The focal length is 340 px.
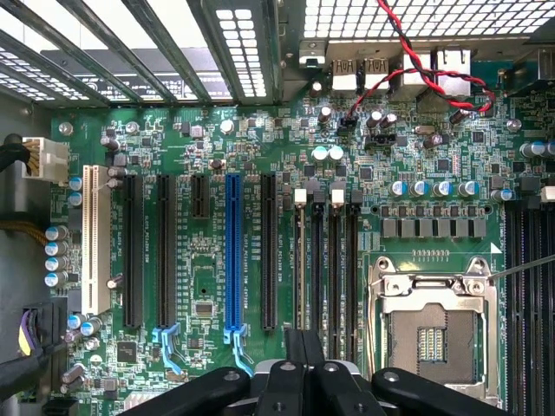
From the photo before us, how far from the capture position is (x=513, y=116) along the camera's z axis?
0.202 meters

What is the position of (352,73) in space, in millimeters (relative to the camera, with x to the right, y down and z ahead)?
(42, -77, 189)

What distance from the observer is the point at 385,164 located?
0.204 metres

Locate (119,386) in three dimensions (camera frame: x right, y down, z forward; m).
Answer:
(-0.096, 0.106, 0.206)

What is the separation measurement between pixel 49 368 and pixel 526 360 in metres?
0.276

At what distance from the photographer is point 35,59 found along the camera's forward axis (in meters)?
0.147

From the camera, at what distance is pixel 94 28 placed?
0.125m

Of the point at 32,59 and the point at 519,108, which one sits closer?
the point at 32,59

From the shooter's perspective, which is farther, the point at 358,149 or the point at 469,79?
the point at 358,149

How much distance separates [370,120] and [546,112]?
0.107 metres

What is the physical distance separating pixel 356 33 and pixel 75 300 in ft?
0.716

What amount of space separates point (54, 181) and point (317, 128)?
0.528ft

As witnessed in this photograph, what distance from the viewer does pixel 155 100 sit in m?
0.202

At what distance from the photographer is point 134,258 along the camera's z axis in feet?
0.667

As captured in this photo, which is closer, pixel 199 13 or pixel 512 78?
pixel 199 13

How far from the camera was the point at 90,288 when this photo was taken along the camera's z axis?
0.196 metres

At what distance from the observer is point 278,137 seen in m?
0.207
